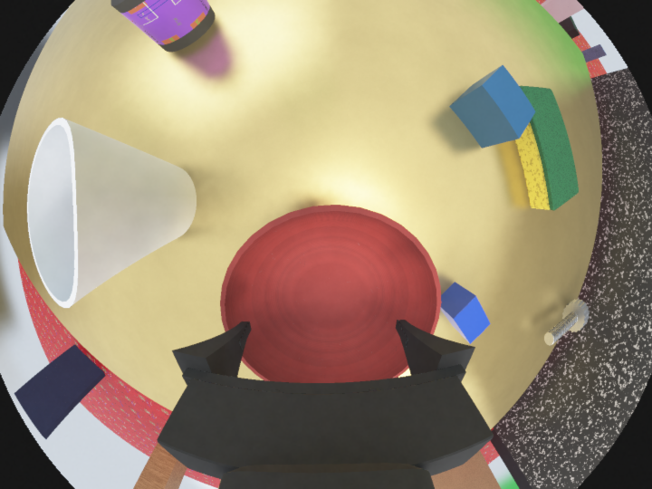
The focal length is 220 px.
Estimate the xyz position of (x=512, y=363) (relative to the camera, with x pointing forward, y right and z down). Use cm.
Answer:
(18.7, 25.3, 16.2)

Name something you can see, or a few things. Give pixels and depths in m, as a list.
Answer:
- bolt (553, 332): 0.152 m
- sponge (544, 155): 0.106 m
- bowl (330, 295): 0.152 m
- cube (494, 109): 0.093 m
- block (464, 311): 0.129 m
- cup (111, 211): 0.055 m

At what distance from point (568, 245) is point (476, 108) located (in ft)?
0.781

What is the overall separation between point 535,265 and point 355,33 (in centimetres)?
28.5

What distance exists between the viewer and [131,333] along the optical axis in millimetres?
163

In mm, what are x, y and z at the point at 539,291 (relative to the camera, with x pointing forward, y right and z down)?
(166, 254, 55)

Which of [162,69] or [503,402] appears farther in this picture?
[503,402]

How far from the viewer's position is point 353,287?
151 mm

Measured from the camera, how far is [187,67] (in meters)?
0.116

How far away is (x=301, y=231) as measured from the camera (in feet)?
0.414

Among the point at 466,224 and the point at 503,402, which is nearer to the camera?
the point at 466,224

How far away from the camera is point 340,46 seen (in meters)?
0.119

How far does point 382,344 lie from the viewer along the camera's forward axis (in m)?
0.145

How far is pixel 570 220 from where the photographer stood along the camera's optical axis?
151mm

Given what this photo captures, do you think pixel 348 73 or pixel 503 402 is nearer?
pixel 348 73

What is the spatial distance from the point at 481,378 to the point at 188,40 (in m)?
0.478

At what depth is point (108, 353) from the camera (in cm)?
17.1
